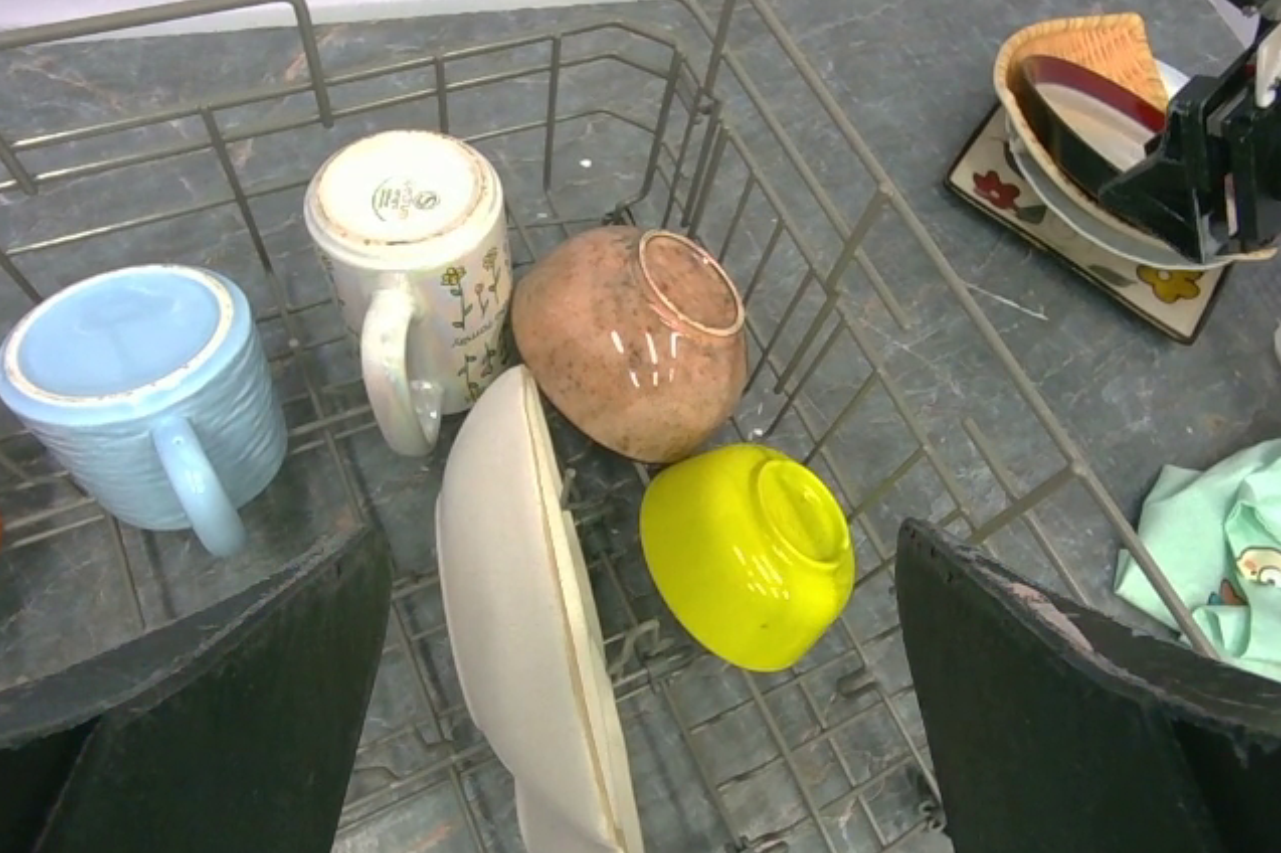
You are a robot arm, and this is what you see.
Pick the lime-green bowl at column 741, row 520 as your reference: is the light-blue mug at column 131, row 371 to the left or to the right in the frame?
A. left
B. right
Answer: A.
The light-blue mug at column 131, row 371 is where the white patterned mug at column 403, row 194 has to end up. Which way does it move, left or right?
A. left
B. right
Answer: A.
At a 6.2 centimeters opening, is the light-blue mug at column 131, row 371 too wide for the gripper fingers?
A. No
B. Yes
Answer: B.
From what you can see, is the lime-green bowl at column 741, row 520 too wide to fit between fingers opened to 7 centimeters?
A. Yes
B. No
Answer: A.
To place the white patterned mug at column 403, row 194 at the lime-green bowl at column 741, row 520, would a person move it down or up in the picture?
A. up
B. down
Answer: B.
